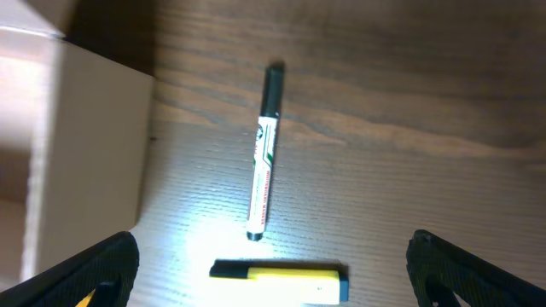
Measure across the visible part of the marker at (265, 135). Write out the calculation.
Actual size ≈ 14.5 cm
Edges: (253, 240), (275, 63)
Size in the image = √((275 − 253)² + (240 − 63)²) = 178 px
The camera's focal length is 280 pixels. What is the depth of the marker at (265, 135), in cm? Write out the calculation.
Depth = focal length × actual size / size in the image = 280 × 14.5 / 178 = 22.8 cm
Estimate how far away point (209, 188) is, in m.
0.24
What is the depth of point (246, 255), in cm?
24.0
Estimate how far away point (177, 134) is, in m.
0.24
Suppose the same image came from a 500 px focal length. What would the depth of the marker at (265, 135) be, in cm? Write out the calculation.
Depth = focal length × actual size / size in the image = 500 × 14.5 / 178 = 40.7 cm
